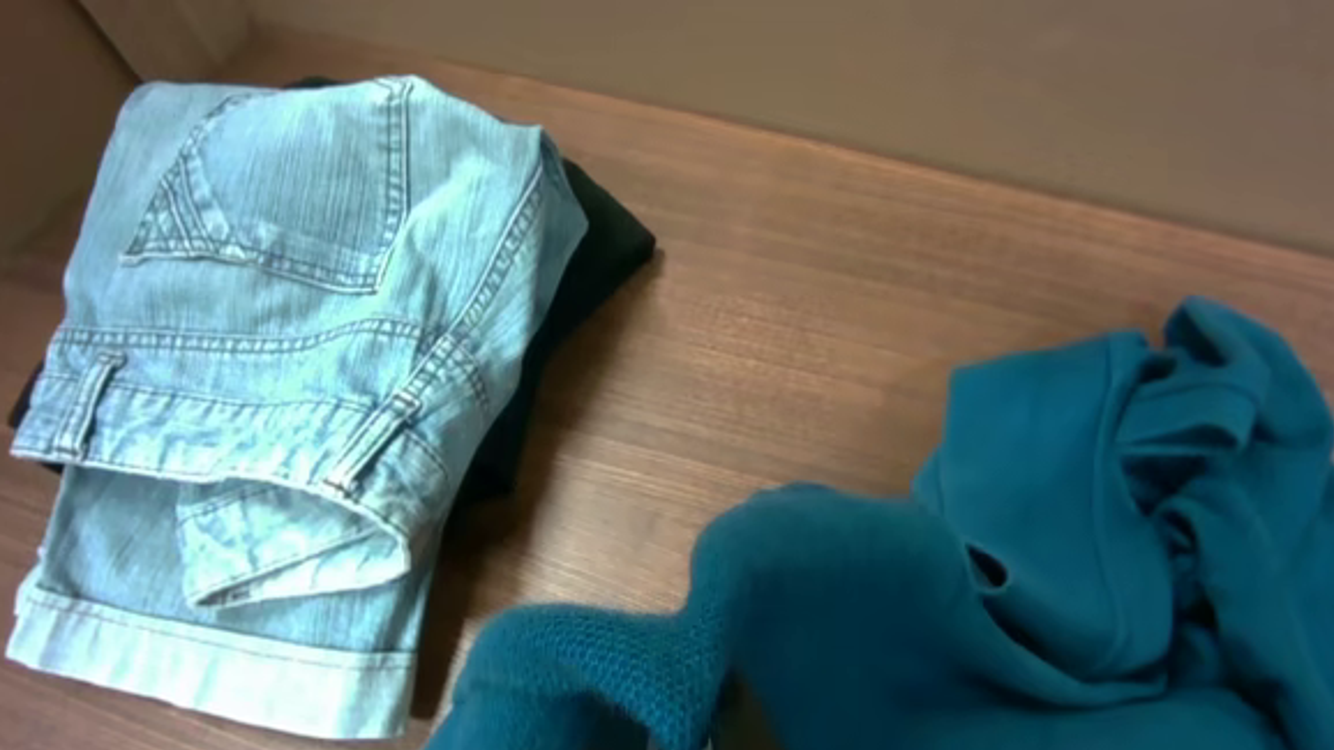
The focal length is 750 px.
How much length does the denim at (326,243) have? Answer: The estimated length of the denim at (326,243) is 0.299 m.
